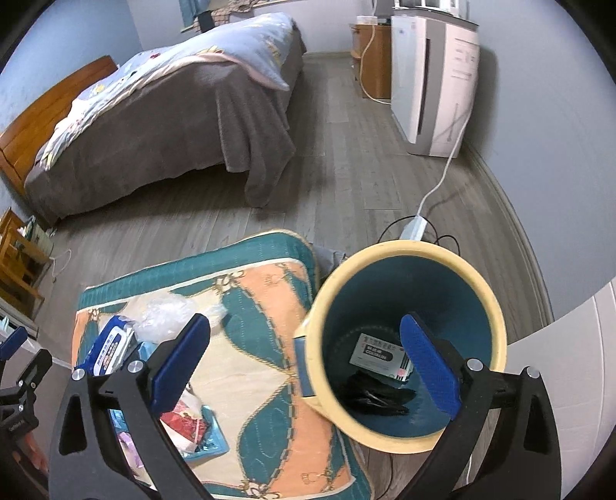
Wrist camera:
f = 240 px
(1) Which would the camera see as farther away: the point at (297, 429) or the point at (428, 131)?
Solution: The point at (428, 131).
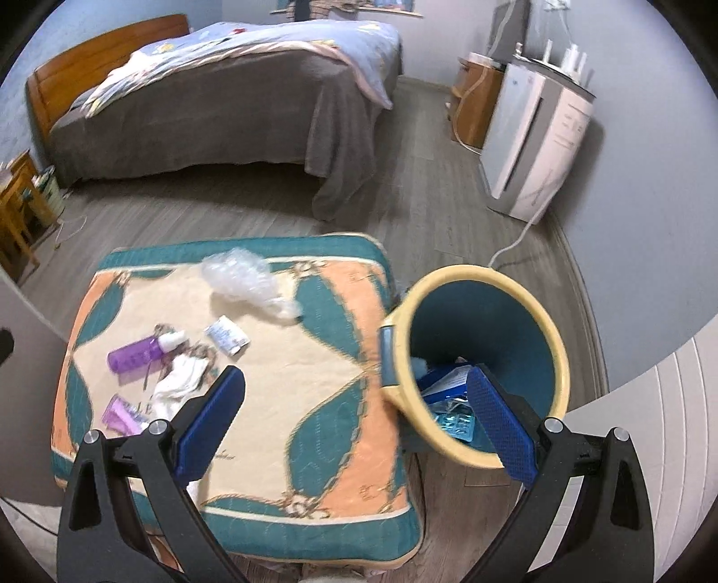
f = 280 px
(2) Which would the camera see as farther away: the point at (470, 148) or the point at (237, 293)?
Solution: The point at (470, 148).
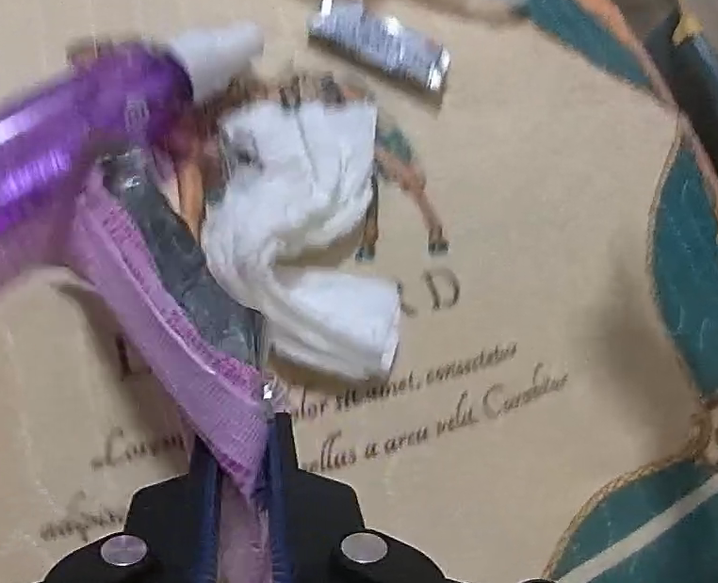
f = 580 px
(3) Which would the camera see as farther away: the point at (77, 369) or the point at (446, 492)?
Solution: The point at (446, 492).
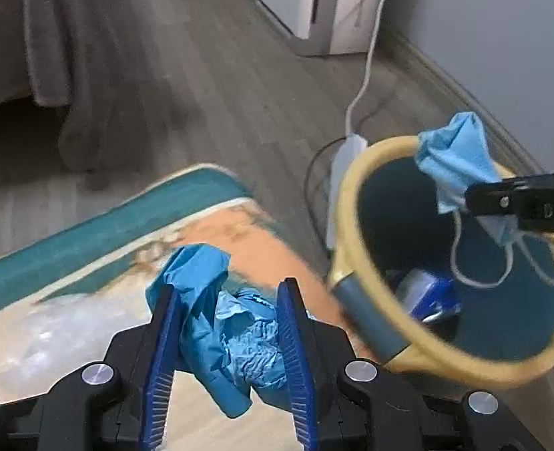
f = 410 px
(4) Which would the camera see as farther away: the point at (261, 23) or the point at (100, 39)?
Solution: The point at (261, 23).
